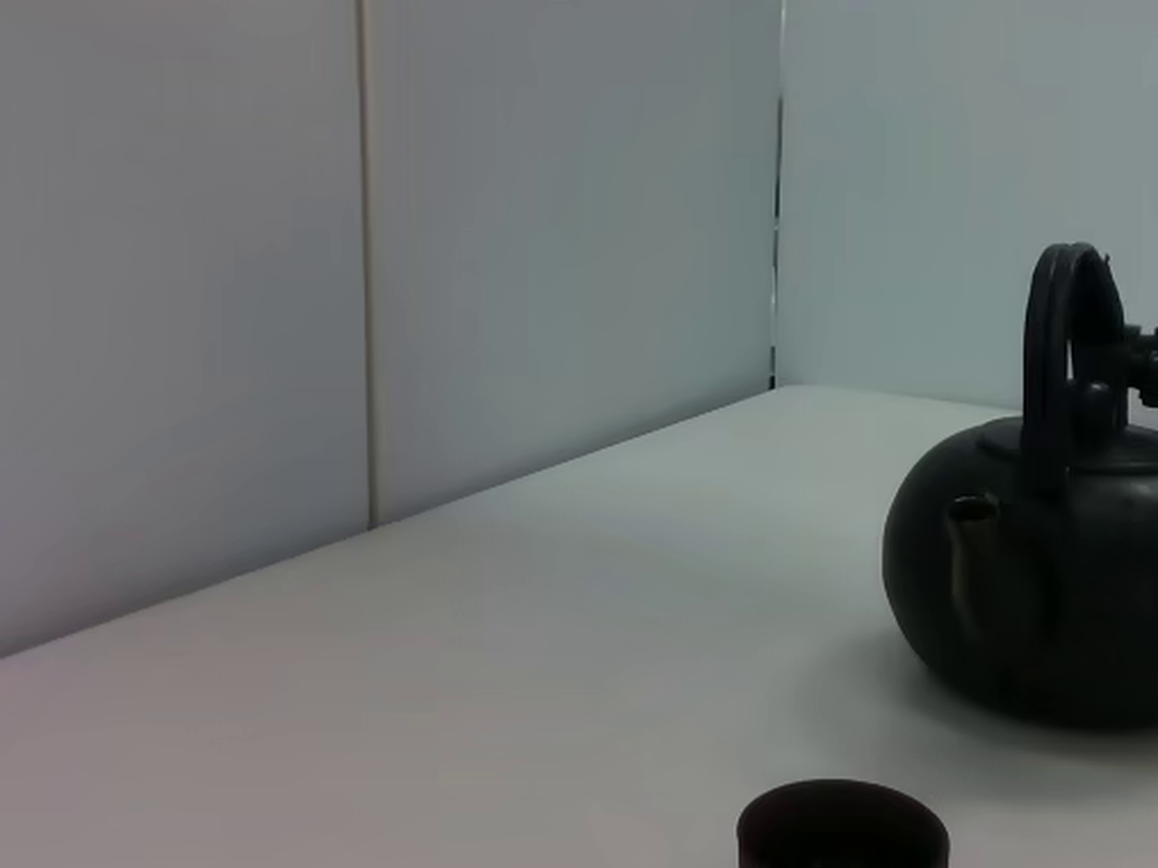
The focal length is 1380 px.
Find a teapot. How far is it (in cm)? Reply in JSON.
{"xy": [1086, 575], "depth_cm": 42.3}
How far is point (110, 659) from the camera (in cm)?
51.0
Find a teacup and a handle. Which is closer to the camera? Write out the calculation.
Teacup: at (842, 846), depth ≈ 34.2 cm
Handle: at (1063, 340), depth ≈ 44.0 cm
Compare the depths: 34.2 < 44.0
Answer: teacup
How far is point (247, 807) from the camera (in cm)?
40.5
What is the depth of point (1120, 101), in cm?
87.4
